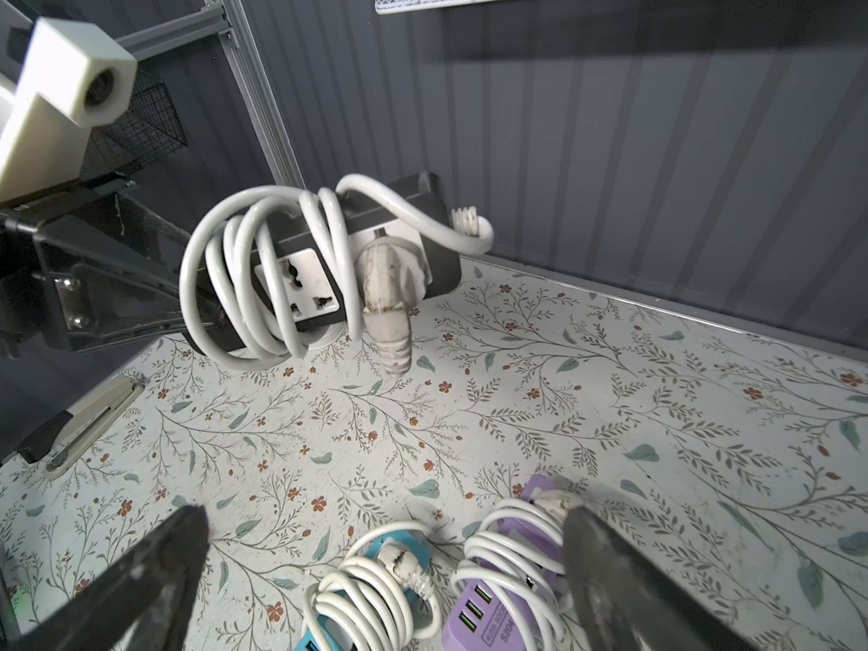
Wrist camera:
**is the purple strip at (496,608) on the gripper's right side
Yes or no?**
Yes.

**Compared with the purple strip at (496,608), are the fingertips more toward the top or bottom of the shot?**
The fingertips are nearer the top of the shot than the purple strip at (496,608).

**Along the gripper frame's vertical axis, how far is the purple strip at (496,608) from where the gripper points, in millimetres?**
You'd move 209 millimetres down.

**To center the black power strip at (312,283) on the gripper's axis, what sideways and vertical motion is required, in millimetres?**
Shift 37 millimetres left and 25 millimetres up.

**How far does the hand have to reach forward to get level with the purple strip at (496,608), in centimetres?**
8.9 centimetres along the approach axis.

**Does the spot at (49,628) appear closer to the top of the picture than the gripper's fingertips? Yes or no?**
No.

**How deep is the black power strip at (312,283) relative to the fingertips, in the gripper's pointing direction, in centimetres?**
Approx. 9.9 centimetres.

